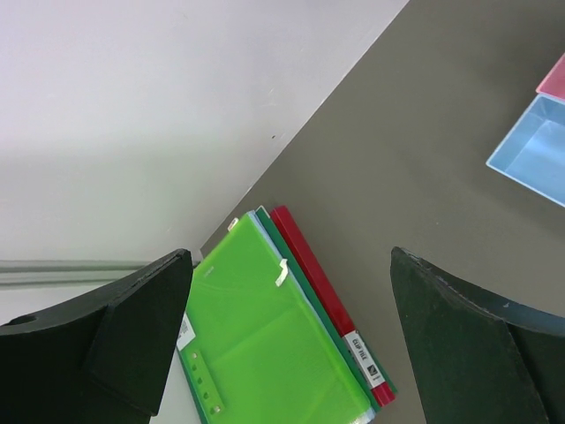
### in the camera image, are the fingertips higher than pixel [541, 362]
Yes.

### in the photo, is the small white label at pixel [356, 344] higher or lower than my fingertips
In the photo, the small white label at pixel [356, 344] appears lower than the fingertips.

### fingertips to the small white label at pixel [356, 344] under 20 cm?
no

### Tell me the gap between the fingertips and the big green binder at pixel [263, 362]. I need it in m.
0.382 m in a straight line.

